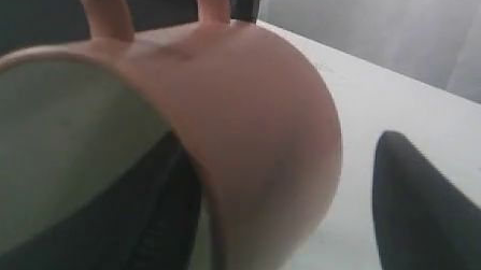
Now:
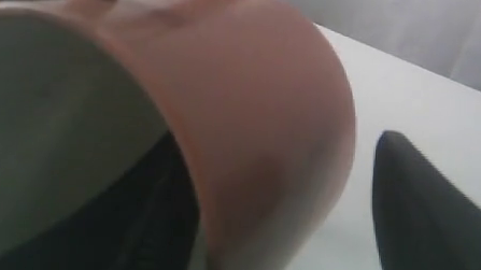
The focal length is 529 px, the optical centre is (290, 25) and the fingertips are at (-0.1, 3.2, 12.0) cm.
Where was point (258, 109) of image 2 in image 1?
[253, 127]
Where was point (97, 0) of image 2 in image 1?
[117, 41]
